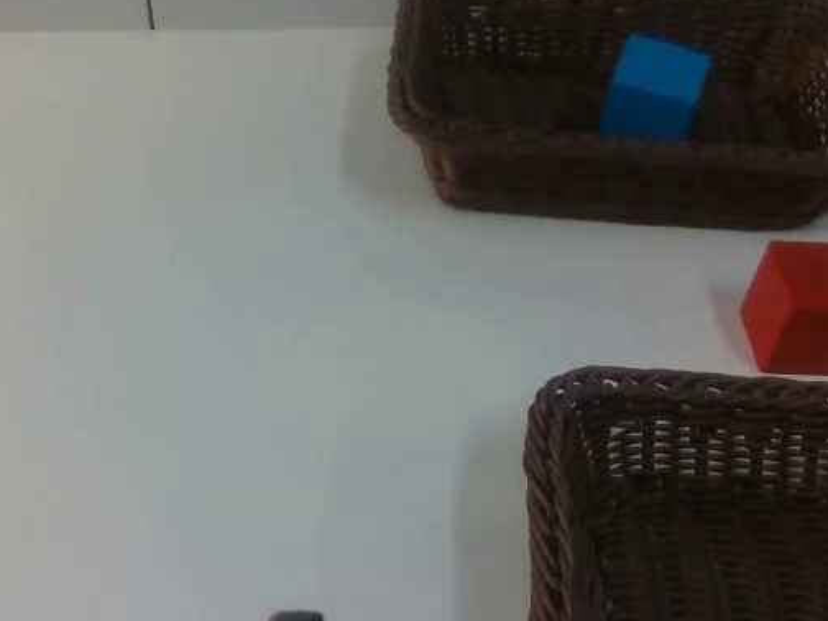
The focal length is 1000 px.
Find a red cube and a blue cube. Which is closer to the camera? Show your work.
Red cube: pixel (791, 308), depth ≈ 49.8 cm
Blue cube: pixel (654, 91), depth ≈ 57.6 cm
Depths: 49.8 < 57.6
Answer: red cube
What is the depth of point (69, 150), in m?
0.650
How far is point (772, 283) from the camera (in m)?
0.519
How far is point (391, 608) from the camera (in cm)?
43.7
